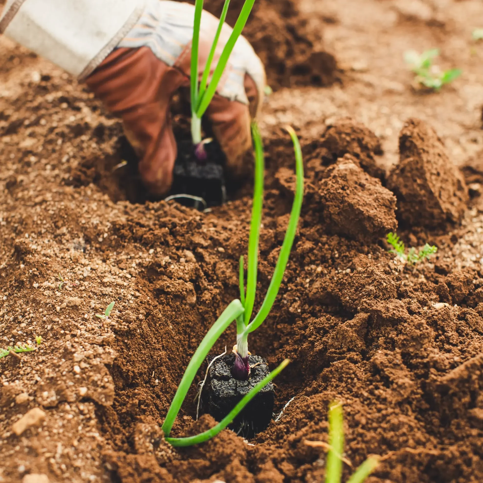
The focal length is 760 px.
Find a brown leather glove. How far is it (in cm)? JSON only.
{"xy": [151, 106], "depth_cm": 46.7}
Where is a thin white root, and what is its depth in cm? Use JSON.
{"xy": [205, 381], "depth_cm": 41.0}
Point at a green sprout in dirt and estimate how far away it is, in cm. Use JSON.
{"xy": [243, 305], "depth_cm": 37.2}
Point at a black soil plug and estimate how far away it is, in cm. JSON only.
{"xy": [234, 391], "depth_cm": 39.1}
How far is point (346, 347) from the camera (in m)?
0.403
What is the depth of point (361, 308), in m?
0.412
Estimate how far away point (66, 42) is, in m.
0.438
